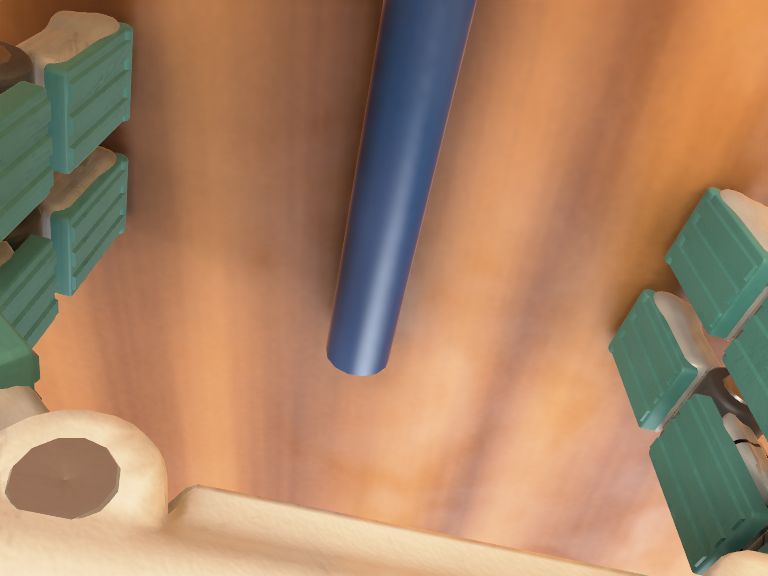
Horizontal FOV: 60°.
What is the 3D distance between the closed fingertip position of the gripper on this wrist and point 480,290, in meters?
0.03

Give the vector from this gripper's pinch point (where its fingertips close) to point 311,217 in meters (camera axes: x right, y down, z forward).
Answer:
(-0.021, 0.002, 0.005)

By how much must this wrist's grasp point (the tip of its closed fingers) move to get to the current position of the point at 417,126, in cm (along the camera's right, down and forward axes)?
(0.2, -1.2, -2.6)

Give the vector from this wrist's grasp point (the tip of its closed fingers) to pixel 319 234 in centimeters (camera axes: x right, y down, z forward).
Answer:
(-1.9, 0.5, 0.8)

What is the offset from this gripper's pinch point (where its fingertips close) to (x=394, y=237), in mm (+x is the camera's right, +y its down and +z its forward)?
(-2, 8, -11)

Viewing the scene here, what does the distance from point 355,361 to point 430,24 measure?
0.08m

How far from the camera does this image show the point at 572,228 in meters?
0.15

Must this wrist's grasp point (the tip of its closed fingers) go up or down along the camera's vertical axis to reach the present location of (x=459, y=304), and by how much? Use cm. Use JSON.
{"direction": "down", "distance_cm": 2.2}

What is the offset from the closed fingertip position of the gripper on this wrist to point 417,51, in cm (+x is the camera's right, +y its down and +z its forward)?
(0.1, -2.3, -3.4)

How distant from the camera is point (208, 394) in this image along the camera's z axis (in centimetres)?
18.9

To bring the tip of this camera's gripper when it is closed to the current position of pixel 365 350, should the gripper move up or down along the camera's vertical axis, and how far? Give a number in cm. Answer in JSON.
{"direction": "down", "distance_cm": 3.3}

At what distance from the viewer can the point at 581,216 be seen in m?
0.15

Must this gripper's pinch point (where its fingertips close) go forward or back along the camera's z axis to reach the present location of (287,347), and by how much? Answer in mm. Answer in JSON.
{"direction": "forward", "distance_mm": 29}

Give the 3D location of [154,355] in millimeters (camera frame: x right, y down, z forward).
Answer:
(-63, 18, 182)

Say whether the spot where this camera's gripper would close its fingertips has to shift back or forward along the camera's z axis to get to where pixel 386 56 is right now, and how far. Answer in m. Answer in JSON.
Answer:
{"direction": "back", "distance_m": 0.031}

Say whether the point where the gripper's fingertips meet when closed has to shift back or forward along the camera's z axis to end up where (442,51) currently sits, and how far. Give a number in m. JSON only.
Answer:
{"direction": "back", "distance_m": 0.033}

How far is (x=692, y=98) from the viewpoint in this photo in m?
0.13

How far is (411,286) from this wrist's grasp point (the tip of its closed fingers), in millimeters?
23
